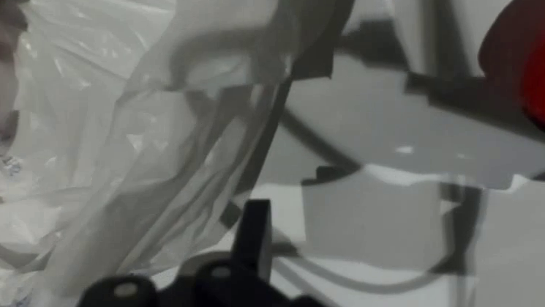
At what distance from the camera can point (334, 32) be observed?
0.592 feet

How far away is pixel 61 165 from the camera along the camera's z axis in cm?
22.7

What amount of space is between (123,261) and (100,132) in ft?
0.18

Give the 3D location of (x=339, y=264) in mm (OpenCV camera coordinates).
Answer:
(29, 48, 230)

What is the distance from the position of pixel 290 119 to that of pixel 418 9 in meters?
0.06

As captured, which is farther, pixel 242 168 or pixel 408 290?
pixel 408 290

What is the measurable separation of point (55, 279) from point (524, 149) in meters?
0.17

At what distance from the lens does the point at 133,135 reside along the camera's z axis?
0.18 metres

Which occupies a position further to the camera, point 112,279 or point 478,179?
point 478,179

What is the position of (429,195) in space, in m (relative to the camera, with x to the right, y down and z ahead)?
(0.060, 0.016, 0.203)

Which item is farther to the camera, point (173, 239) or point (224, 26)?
point (173, 239)

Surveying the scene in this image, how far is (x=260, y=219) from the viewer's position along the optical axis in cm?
14.3

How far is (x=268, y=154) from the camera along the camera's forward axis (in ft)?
0.69

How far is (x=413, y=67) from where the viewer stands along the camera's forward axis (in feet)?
0.59

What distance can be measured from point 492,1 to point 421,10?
0.02m

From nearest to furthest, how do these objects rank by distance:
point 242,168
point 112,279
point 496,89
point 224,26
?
point 112,279
point 224,26
point 496,89
point 242,168

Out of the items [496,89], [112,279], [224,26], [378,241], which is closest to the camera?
[112,279]

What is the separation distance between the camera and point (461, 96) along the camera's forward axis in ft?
0.59

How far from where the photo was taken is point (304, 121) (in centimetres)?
20.0

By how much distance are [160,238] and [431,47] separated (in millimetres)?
116

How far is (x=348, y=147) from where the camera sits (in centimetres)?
20.1

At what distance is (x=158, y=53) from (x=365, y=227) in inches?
4.38

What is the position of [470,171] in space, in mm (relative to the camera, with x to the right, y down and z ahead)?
(73, 7, 194)
